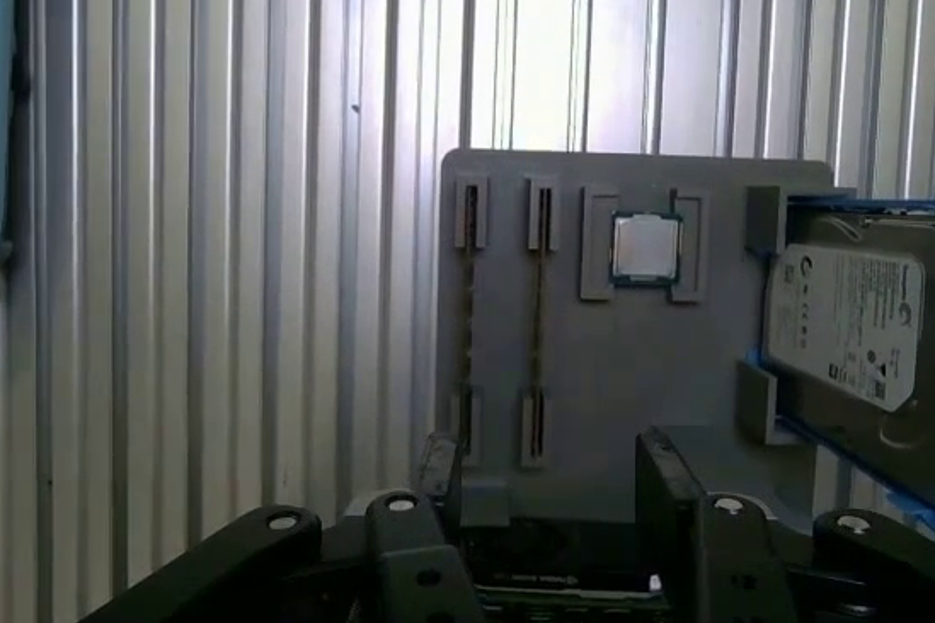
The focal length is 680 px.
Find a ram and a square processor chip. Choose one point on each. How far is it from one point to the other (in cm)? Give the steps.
Ram: pixel (537, 324), depth ~ 35.0 cm
Square processor chip: pixel (644, 251), depth ~ 34.0 cm
Offset across the image ~ 6.6 cm
Depth offset = 35.0 - 34.0 = 1.0 cm
Distance = sqrt(offset across the image**2 + depth offset**2) = sqrt(6.6**2 + 1.0**2) = 6.7 cm
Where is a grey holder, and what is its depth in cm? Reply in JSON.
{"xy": [619, 371], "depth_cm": 35.6}
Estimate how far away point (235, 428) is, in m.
0.360
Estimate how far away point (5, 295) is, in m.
0.350
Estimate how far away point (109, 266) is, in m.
0.350
